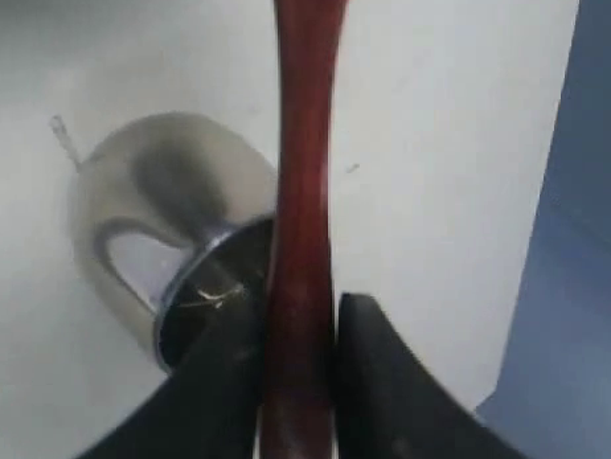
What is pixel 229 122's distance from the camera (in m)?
0.261

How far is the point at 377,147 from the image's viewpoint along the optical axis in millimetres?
331

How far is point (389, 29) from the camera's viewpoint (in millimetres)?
287

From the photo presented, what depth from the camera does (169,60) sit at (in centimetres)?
22.9

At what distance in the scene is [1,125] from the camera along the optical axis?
0.206m

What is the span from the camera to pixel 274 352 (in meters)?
0.114

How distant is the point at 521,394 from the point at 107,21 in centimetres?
65.0

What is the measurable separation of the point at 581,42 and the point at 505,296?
212mm

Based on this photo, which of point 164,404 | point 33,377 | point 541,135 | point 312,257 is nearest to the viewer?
point 164,404

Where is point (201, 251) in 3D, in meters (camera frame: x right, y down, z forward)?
(-0.030, 0.006, 0.187)

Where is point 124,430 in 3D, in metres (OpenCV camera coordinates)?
(-0.020, 0.022, 0.076)

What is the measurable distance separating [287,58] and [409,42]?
0.705ft

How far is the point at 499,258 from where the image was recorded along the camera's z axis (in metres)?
0.502

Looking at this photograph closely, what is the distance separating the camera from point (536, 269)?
2.268 feet

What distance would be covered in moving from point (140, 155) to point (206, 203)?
4.2 centimetres

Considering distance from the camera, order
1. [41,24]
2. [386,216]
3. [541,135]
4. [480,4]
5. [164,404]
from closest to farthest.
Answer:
[164,404] → [41,24] → [480,4] → [386,216] → [541,135]

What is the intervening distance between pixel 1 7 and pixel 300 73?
12.8cm

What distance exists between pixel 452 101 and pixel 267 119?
0.402 ft

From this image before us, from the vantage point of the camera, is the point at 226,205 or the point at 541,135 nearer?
the point at 226,205

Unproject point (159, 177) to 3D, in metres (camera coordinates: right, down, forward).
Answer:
(-0.048, -0.017, 0.215)

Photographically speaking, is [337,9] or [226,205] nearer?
[337,9]

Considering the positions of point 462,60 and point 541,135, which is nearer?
point 462,60

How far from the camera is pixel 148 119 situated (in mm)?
237
